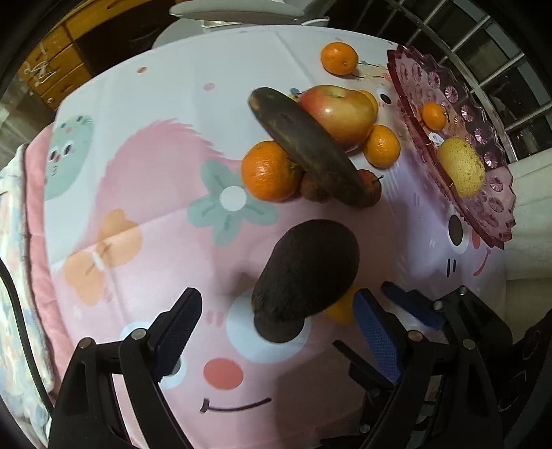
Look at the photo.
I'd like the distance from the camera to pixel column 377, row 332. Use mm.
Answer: 76 mm.
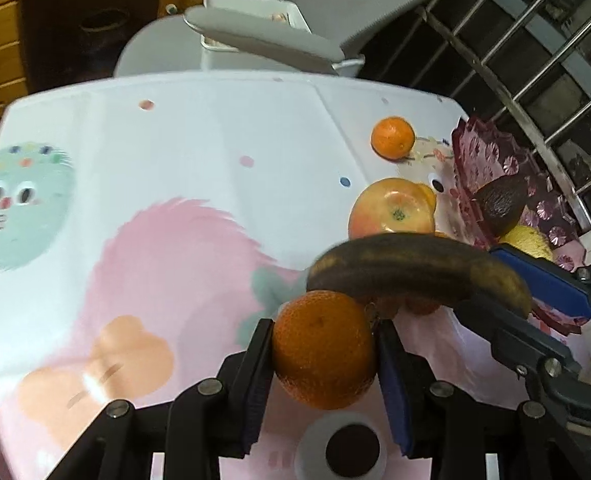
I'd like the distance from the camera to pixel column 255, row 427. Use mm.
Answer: 76 mm.
